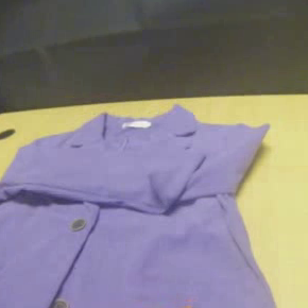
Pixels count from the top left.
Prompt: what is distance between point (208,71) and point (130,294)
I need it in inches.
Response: 21.7 inches

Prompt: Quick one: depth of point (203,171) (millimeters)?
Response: 418 millimeters

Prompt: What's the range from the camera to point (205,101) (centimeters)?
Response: 71.5 centimeters

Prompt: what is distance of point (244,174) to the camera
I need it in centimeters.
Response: 43.8 centimeters

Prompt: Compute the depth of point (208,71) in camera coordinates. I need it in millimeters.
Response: 701 millimeters

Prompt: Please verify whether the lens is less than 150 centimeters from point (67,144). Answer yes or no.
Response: yes

